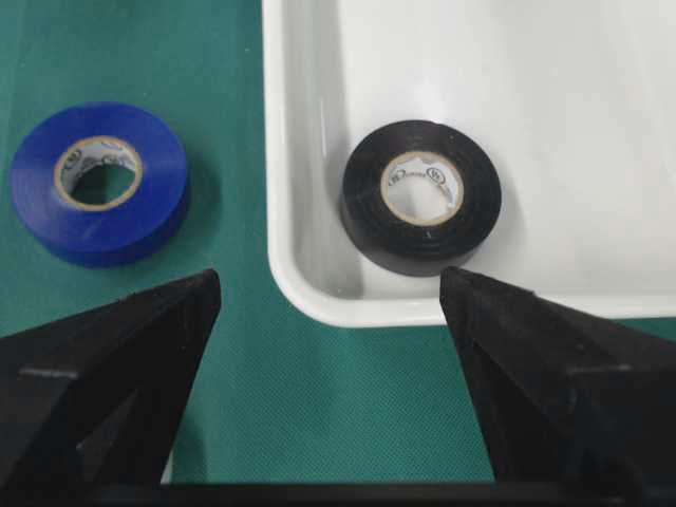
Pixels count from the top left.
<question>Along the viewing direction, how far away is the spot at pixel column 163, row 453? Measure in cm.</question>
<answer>12</answer>
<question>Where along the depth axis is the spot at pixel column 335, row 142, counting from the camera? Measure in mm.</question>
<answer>331</answer>
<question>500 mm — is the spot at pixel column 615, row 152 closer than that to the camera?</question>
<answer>Yes.</answer>
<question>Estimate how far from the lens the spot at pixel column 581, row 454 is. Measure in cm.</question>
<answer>9</answer>
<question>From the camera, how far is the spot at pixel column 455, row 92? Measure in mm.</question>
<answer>349</answer>
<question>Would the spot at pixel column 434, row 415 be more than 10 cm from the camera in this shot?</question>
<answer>Yes.</answer>
